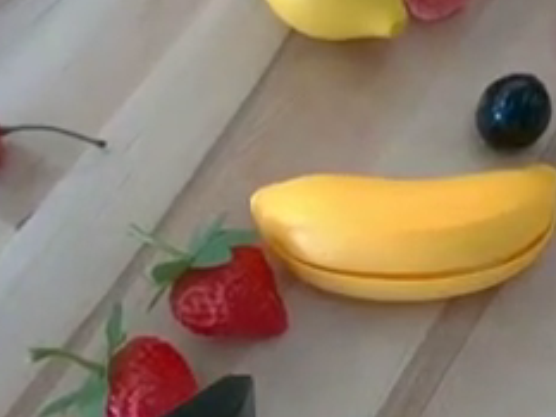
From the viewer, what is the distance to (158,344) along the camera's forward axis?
224mm

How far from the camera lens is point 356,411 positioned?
0.746ft

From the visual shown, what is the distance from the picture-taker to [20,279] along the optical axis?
25.8cm

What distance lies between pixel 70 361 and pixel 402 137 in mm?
130

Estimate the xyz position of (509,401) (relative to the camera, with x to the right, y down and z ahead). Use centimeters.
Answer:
(7.0, 5.8, 22.3)

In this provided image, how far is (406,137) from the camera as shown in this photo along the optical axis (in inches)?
10.31

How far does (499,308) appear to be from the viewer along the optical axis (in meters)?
0.234

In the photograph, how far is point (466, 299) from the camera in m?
0.237

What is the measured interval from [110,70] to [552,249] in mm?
165

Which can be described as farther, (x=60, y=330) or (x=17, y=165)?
(x=17, y=165)

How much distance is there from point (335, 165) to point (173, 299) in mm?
72

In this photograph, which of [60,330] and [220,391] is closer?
[220,391]

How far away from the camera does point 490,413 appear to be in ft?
0.728

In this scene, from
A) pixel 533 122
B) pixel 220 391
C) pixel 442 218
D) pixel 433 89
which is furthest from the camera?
pixel 433 89

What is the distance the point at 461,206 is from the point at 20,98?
0.162m

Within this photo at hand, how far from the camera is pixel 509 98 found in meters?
0.241

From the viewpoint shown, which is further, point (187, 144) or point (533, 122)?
point (187, 144)

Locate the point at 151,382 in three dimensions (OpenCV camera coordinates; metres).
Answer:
(-0.034, 0.048, 0.213)

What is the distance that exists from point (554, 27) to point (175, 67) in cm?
13.5

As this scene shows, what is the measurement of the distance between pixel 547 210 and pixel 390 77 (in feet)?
0.253

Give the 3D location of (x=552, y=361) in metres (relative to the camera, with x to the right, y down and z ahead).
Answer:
(0.084, 0.046, 0.226)

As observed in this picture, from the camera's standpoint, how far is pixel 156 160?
269 millimetres

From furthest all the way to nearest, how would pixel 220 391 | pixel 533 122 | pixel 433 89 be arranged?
1. pixel 433 89
2. pixel 533 122
3. pixel 220 391
